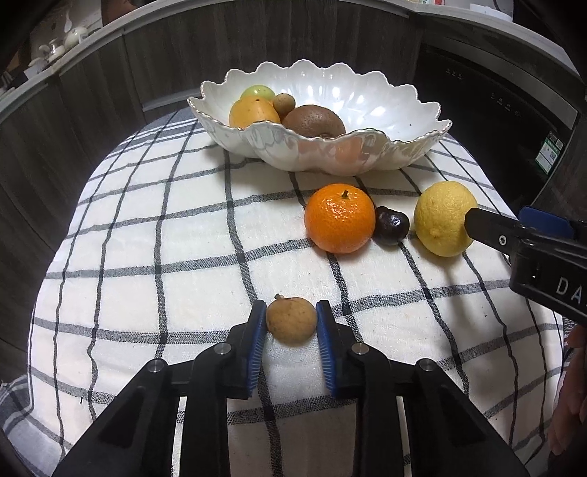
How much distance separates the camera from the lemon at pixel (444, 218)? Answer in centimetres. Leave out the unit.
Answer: 12.2
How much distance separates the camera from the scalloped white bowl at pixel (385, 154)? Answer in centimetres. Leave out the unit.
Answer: 14.4
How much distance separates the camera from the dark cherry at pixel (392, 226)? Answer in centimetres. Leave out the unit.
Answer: 14.4
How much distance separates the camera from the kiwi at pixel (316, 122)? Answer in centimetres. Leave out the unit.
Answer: 16.5
